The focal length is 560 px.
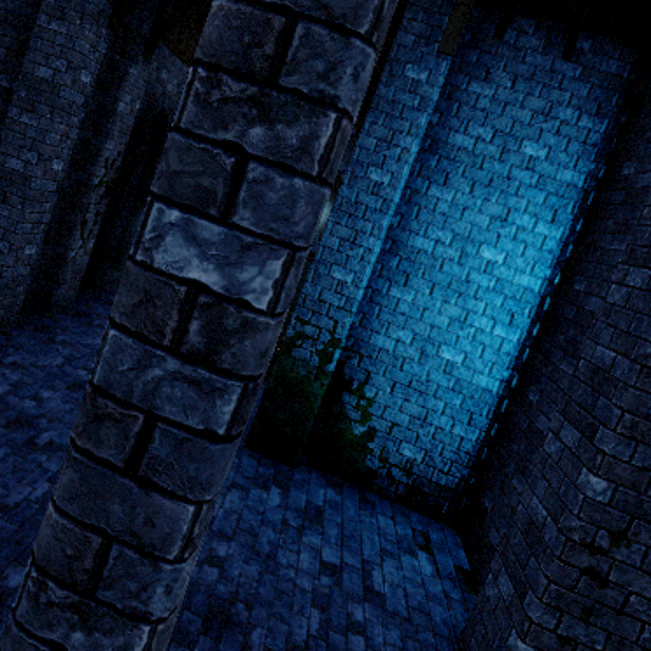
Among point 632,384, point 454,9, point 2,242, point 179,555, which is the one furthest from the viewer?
point 2,242

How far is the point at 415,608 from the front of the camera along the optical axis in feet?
22.6

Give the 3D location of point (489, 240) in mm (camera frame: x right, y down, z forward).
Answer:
(2268, -1252, 8215)

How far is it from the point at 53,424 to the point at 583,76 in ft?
27.6

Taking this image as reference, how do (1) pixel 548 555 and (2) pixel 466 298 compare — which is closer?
(1) pixel 548 555

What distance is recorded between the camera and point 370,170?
7.78 m

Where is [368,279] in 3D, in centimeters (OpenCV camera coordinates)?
(59, -72, 837)

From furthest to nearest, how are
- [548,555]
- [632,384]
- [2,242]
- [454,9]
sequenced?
1. [2,242]
2. [454,9]
3. [548,555]
4. [632,384]

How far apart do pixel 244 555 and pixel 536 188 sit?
602cm

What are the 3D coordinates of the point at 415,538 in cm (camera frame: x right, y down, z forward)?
(114, 278, 836)

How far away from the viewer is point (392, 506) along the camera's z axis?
8.90 m

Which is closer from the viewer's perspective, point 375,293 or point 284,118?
point 284,118

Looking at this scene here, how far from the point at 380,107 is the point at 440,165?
120 cm

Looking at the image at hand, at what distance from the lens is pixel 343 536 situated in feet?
24.9

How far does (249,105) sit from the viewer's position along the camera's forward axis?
148 centimetres

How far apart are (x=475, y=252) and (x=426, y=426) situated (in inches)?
103

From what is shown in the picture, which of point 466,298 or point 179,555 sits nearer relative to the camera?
point 179,555

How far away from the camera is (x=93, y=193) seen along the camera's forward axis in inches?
394

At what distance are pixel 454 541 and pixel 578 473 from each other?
3.79 m

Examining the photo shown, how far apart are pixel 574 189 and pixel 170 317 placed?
773 cm

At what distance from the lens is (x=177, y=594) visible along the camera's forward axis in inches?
73.7

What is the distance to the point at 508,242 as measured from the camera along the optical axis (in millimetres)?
8212

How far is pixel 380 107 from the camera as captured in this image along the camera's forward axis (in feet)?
25.0
